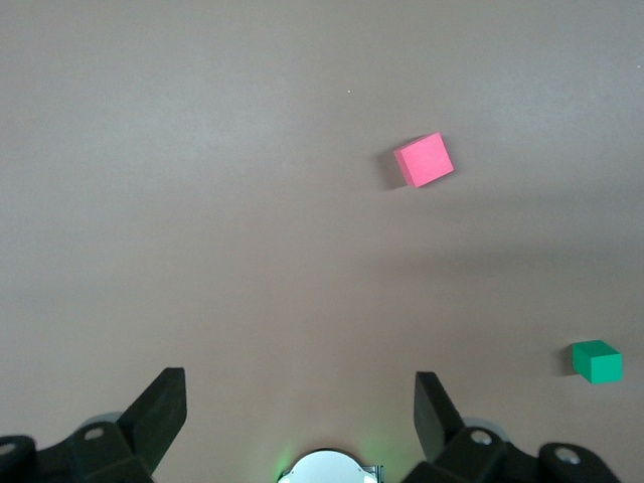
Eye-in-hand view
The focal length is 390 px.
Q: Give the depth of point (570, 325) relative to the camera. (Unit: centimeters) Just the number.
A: 67.2
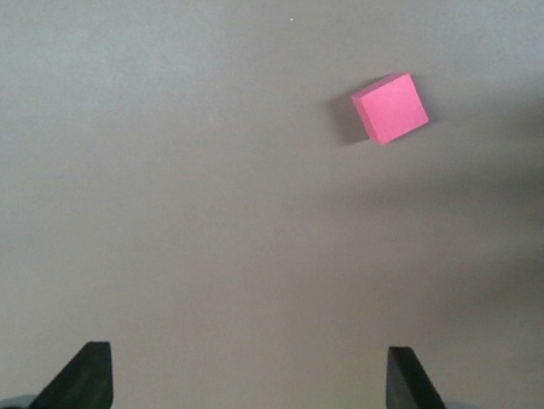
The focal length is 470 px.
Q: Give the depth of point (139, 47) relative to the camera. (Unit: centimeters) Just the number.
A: 55.1
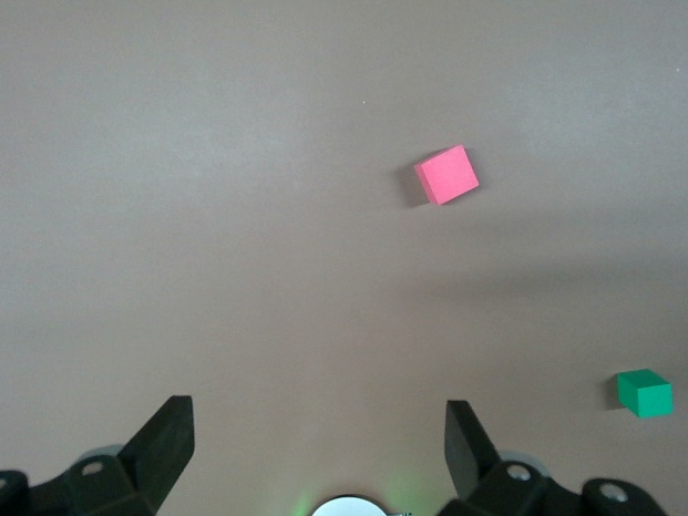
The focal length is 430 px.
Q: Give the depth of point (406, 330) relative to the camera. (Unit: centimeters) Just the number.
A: 66.6
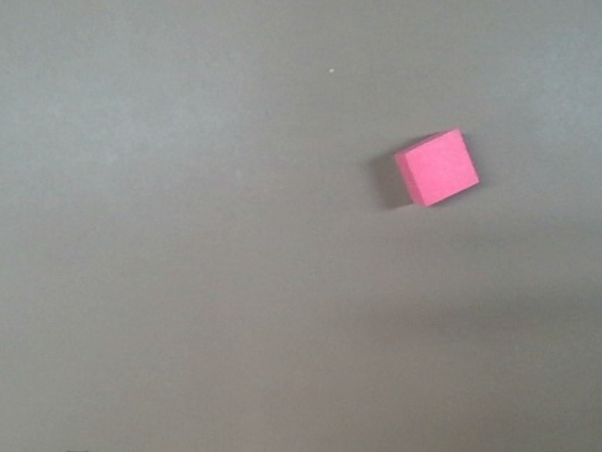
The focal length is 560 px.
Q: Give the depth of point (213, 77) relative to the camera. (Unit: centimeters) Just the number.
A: 62.3
